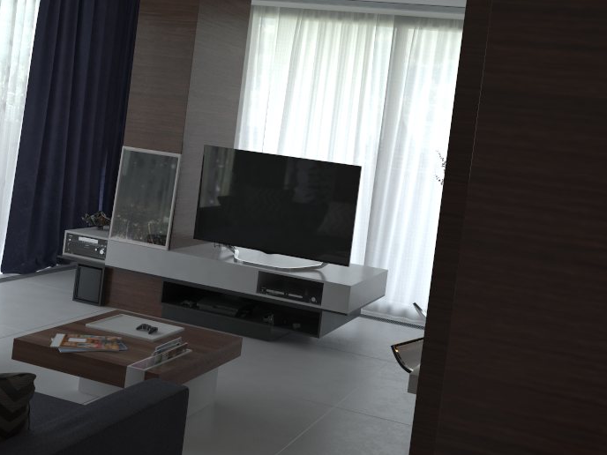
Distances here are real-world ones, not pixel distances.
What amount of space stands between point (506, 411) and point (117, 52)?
24.0 ft

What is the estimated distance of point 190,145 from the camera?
5.78m

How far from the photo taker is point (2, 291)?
612 cm

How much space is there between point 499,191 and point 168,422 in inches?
93.4

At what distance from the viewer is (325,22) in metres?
6.76

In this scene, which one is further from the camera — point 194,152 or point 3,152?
point 3,152

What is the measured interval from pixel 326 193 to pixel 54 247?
2947 millimetres

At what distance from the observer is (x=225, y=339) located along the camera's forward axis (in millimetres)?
4206

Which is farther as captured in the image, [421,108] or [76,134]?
[76,134]

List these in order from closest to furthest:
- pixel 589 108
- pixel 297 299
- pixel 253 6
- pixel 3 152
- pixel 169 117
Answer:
pixel 589 108, pixel 297 299, pixel 169 117, pixel 3 152, pixel 253 6

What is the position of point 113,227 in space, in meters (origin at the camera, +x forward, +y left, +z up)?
(5.91, 1.40, 0.00)

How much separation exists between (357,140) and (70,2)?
2776 millimetres

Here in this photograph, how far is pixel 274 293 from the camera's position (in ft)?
17.8

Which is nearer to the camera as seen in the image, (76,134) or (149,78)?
(149,78)

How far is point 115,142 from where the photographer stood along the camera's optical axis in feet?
24.8

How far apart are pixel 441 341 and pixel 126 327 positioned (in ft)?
7.31

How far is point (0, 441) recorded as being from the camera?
240 centimetres

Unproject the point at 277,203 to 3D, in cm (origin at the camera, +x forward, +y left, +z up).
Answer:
(559, 18, 18)

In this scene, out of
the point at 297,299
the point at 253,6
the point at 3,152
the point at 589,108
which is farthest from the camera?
the point at 253,6

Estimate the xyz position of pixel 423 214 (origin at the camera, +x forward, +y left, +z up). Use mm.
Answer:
(6561, -1019, 108)

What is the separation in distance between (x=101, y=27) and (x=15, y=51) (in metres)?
1.02

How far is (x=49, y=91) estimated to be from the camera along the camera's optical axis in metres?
6.80

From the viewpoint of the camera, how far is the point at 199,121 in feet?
19.2
